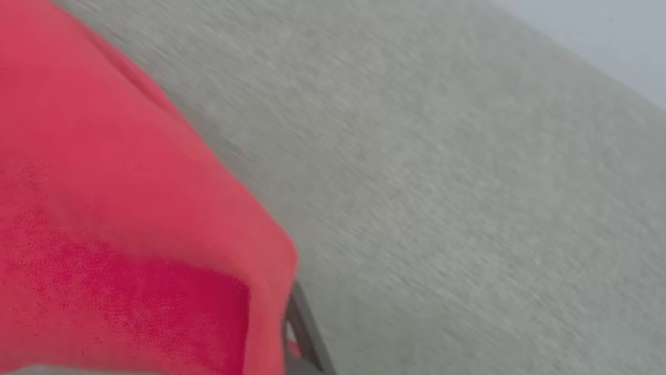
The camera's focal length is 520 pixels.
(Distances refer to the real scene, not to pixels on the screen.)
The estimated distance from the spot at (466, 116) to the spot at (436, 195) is 0.051 m.
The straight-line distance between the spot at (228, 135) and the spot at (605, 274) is 0.188 m.
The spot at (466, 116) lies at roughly 0.272 m from the camera.
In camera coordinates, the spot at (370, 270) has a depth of 0.216 m.
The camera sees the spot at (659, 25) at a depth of 0.444 m.
